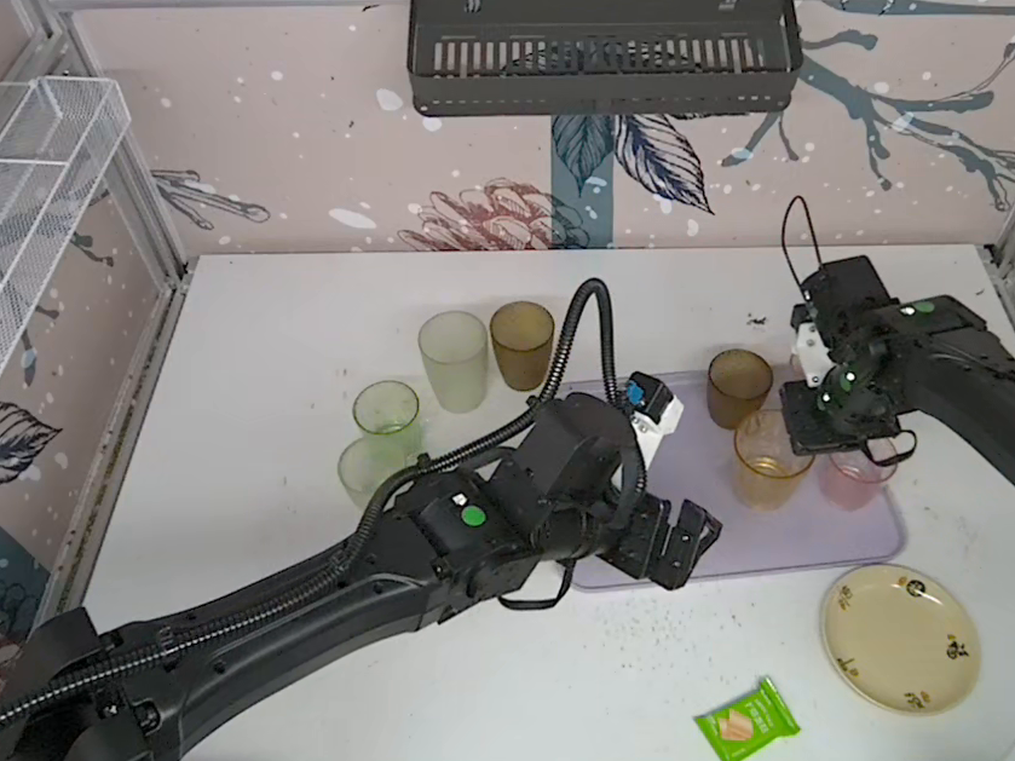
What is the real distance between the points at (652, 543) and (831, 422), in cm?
23.9
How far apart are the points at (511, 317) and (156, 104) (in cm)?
50.8
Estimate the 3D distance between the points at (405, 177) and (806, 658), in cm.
75.7
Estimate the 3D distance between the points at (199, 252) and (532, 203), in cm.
47.9
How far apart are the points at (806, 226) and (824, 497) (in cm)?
36.5
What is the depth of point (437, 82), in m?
0.937
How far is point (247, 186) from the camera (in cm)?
118.0
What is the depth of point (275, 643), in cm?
46.5
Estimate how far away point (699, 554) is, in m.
0.700
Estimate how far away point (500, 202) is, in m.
1.211
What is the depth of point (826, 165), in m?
1.167
